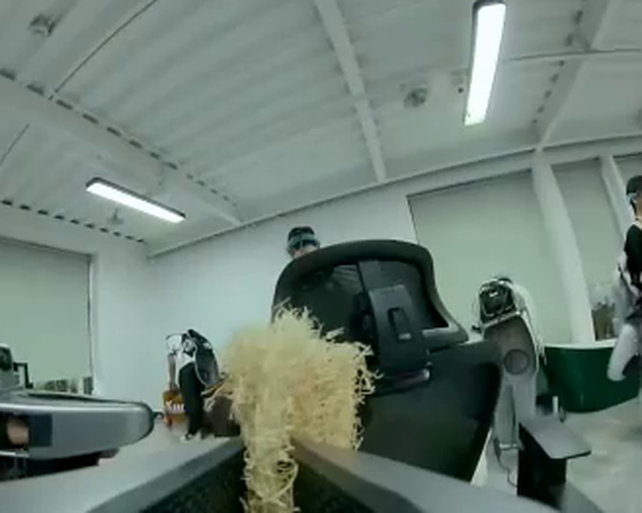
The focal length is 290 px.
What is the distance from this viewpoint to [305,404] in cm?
10.0

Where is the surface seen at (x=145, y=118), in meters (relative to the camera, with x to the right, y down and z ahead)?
(-1.420, -1.216, 2.127)

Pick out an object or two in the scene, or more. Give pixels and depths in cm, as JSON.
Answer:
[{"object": "scrubber", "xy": [280, 410], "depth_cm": 9.2}]

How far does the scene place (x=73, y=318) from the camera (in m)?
3.218

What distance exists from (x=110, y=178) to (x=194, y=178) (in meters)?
0.939

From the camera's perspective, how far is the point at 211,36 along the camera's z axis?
1.623 meters

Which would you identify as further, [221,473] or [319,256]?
[319,256]

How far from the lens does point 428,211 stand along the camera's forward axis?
142.43 inches

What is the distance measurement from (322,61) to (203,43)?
851 millimetres

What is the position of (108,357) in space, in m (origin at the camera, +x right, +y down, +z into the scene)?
(-3.087, 1.444, 3.444)

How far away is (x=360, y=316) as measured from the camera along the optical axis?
43.3 cm

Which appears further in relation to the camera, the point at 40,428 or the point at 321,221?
the point at 321,221

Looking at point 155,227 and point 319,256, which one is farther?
point 155,227

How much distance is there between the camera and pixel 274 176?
3.490 metres

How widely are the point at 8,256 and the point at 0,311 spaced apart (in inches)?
28.25

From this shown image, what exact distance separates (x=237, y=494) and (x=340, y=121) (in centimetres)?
301.2

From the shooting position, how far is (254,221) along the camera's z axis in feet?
13.325

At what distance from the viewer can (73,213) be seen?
3124 mm
